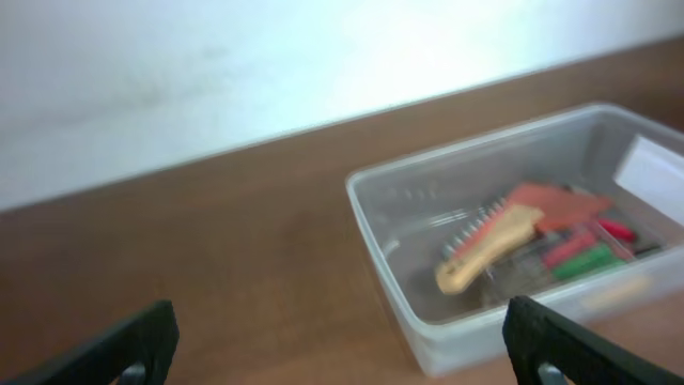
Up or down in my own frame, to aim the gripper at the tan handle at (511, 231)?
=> down
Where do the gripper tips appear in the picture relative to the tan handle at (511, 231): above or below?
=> Below.
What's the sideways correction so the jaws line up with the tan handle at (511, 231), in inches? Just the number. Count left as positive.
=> -6.6
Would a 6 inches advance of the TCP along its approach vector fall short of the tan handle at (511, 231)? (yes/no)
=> Yes.
